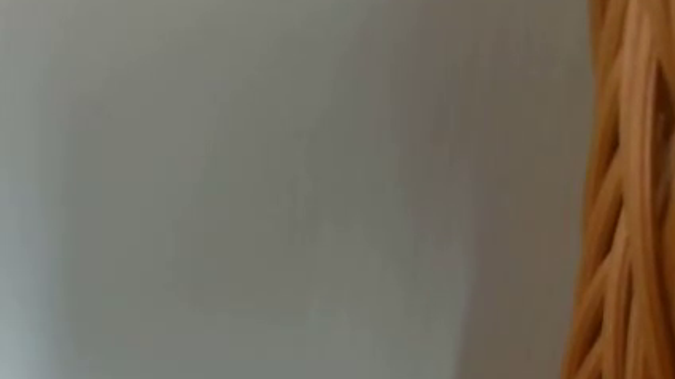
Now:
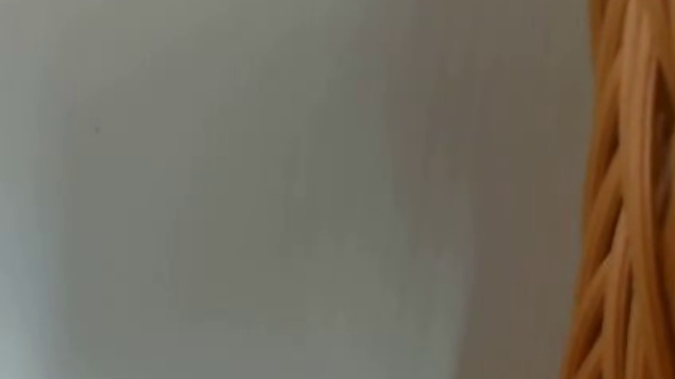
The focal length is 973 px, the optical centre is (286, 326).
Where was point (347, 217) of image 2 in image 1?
[358, 202]
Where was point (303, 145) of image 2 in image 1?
[314, 129]
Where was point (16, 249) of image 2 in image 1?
[26, 232]
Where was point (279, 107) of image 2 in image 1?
[290, 90]
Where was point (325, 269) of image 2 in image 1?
[336, 255]
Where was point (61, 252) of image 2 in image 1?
[71, 235]
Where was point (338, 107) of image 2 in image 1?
[349, 91]
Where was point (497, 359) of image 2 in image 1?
[507, 346]
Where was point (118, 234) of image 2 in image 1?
[128, 218]
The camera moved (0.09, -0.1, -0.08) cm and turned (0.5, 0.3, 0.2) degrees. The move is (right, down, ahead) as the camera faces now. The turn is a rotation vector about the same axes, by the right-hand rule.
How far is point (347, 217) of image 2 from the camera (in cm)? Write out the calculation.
Same point in image 1: (358, 202)
Lens distortion: small
Corrected for the turn = (358, 202) rotated by (-0.5, -0.3, -0.2) degrees = (352, 210)
Parallax in y = 210 - 217 = -7 px, too small to triangulate
Depth ≈ 17.8 cm
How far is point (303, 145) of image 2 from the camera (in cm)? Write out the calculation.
Same point in image 1: (314, 129)
Lens distortion: small
Corrected for the turn = (314, 129) rotated by (-0.5, -0.3, -0.2) degrees = (308, 138)
Parallax in y = 138 - 145 = -7 px, too small to triangulate
Depth ≈ 17.1 cm
